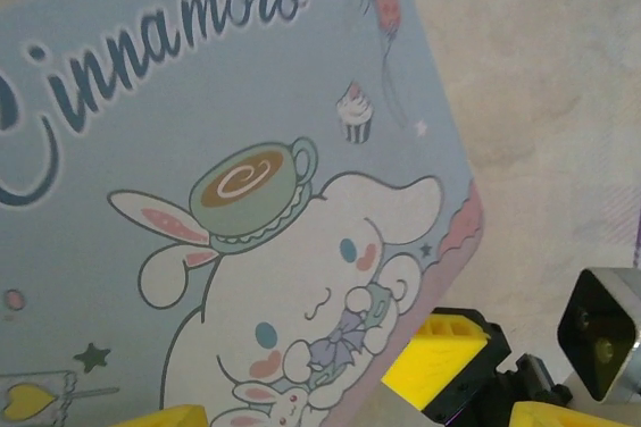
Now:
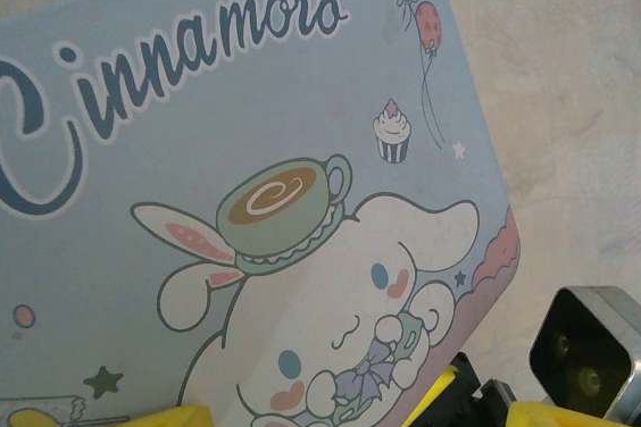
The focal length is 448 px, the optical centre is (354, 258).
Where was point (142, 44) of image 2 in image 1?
moved
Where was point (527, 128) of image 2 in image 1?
[510, 106]
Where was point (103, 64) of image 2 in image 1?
moved
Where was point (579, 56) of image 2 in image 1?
[559, 42]
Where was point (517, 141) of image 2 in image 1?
[500, 117]
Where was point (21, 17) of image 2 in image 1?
out of view
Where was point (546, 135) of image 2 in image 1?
[527, 114]
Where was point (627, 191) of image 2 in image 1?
[601, 176]
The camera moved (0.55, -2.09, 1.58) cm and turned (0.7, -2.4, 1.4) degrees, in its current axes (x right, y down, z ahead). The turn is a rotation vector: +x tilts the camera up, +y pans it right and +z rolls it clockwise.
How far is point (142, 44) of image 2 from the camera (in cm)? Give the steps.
Match in image 1: it moved, so can't triangulate
Depth ≈ 7.9 cm
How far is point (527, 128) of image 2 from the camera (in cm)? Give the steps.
Match in image 1: (510, 106)
Lens distortion: small
With the camera's turn undone = (510, 106) rotated by (-0.7, 2.4, -1.4) degrees = (527, 106)
Disparity in y = 106 − 128 = -22 px
Pixels from centre = 106 − 258 = -152 px
Depth = (focal length × move down − pixels from centre × move ahead) / disparity = (448 × (-2.09) − (-152) × 1.58) / (-22) = (-936.32 − (-240.16)) / (-22) = -696.16 / (-22) = 31.6 cm
